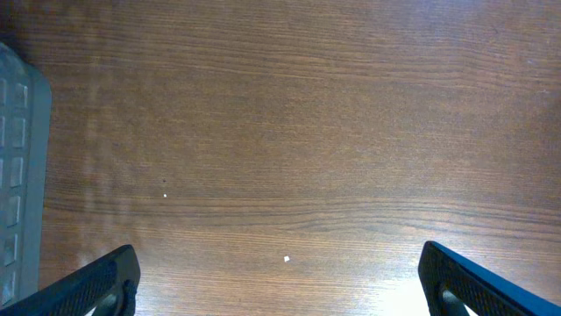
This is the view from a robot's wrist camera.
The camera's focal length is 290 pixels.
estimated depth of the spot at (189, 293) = 320 mm
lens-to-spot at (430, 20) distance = 318 mm
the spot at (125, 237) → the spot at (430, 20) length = 421 mm
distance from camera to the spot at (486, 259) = 325 mm
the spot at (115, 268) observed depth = 82 mm
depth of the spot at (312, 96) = 318 mm
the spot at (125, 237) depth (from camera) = 317 mm
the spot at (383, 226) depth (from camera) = 322 mm
